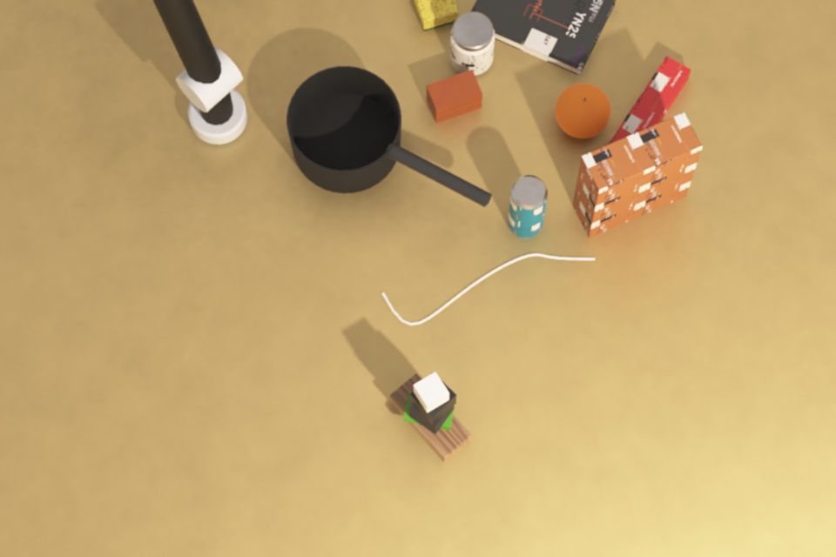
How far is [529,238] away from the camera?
10.525ft

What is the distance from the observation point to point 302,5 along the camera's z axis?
333.4cm

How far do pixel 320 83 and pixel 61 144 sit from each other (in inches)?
16.04

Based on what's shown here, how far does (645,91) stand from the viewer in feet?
10.647

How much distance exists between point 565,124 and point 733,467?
56.7 cm

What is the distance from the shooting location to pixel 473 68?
326.3cm

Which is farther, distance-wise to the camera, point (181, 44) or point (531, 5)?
point (531, 5)

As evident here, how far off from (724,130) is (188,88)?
816 millimetres

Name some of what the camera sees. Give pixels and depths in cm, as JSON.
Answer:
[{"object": "can", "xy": [527, 206], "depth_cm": 308.7}, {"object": "pot", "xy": [356, 134], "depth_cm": 326.2}]

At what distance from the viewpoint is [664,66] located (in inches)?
128.28

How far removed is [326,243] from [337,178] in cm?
10.3

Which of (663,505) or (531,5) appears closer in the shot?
(663,505)

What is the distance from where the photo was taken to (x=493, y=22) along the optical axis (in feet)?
10.833

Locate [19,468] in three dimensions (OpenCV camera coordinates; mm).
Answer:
(-576, 275, 3105)

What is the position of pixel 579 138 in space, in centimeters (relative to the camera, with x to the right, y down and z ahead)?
(24.5, -21.2, 326.3)

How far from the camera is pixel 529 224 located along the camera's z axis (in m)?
3.148

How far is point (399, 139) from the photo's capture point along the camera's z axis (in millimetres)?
3194
